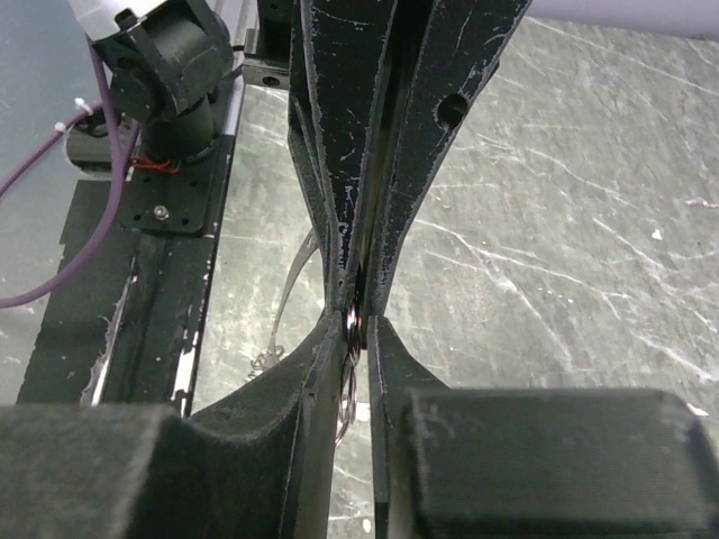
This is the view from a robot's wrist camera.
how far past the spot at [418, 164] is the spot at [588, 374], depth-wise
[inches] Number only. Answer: 11.3
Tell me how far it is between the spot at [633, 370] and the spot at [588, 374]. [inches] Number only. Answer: 1.7
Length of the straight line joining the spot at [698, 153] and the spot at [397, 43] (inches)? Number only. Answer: 23.2
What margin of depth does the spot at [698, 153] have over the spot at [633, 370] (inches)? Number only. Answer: 5.0
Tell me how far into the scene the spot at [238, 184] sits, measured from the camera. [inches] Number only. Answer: 18.2
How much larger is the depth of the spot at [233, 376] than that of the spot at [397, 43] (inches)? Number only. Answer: 10.7
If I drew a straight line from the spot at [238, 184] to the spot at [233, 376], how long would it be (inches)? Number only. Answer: 7.2
